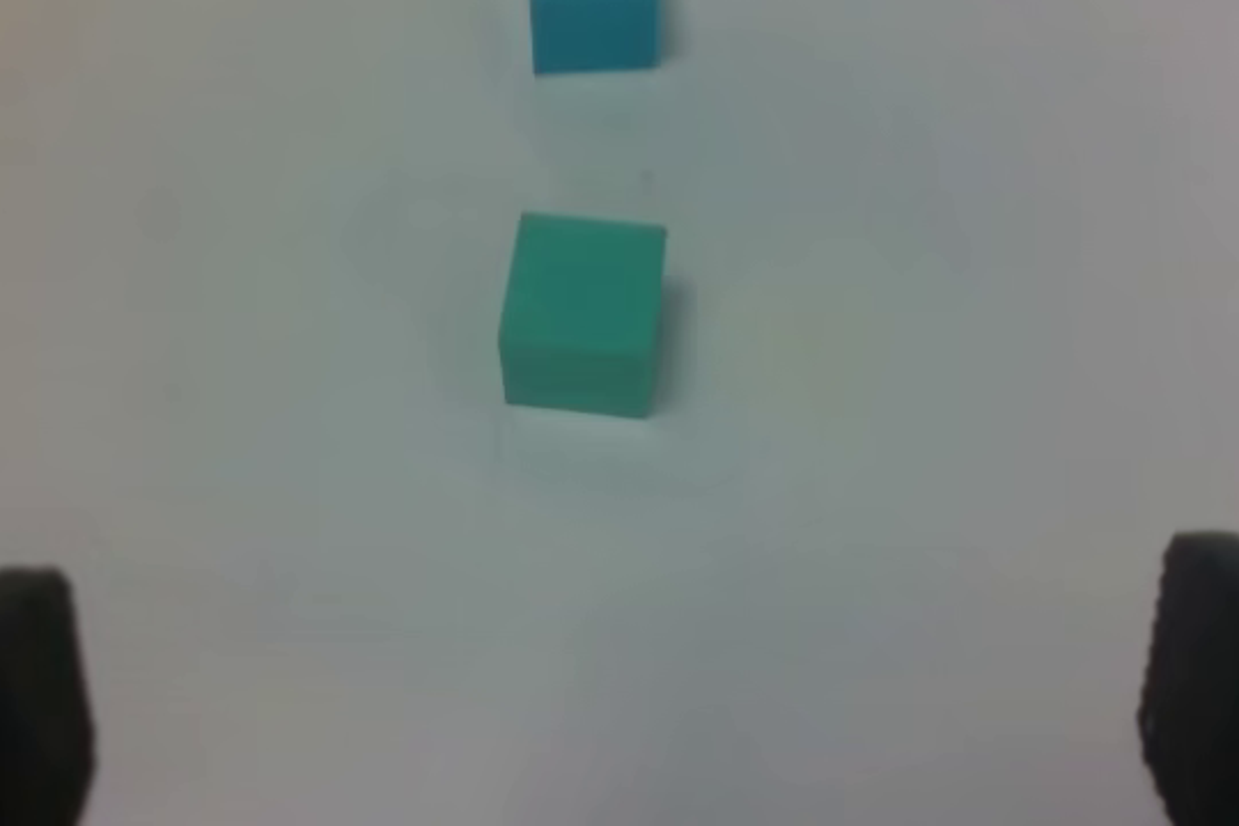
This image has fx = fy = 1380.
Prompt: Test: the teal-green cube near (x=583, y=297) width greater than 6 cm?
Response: no

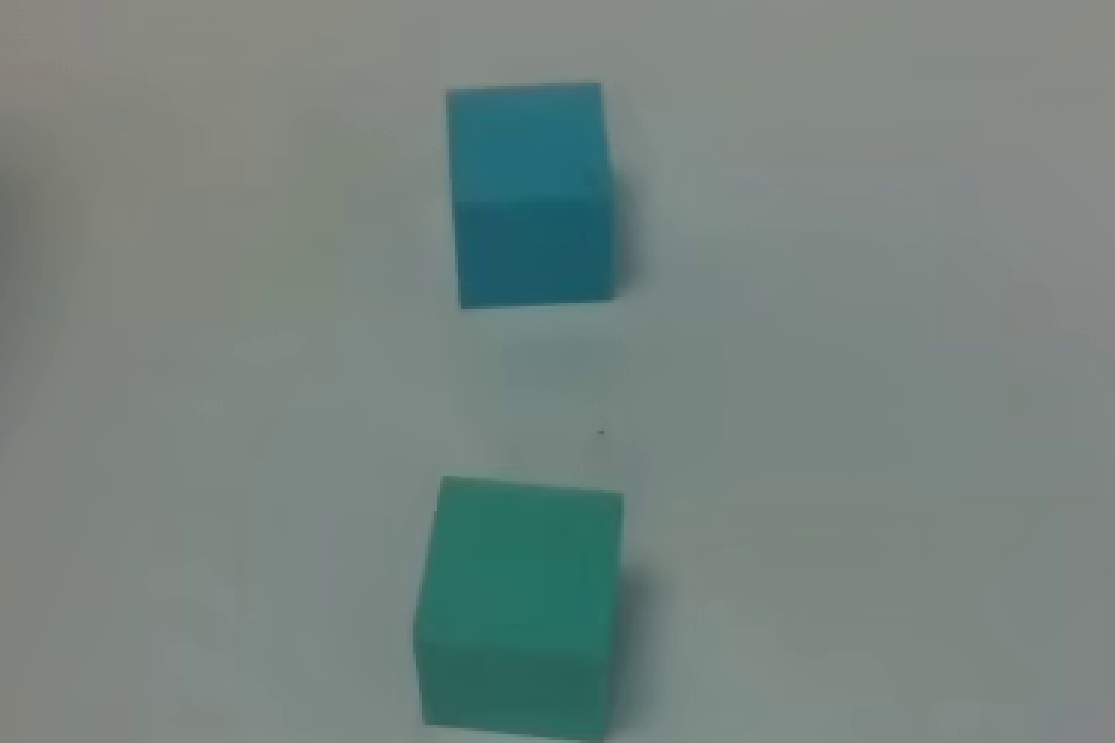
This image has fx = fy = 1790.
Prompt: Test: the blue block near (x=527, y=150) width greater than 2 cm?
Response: yes

